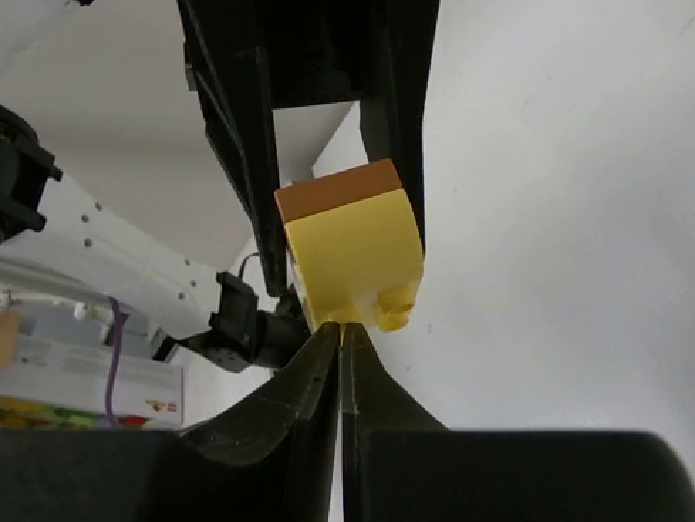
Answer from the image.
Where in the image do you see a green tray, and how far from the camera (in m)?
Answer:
I'd need a view that shows the green tray, and this one doesn't.
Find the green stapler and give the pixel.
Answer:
The camera can't see the green stapler from here.
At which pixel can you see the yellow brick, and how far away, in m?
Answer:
<351, 259>, 0.138 m
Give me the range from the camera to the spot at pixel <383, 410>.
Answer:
0.086 m from the camera.
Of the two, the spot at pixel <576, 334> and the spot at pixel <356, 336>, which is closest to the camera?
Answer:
The spot at pixel <356, 336> is nearer the lens.
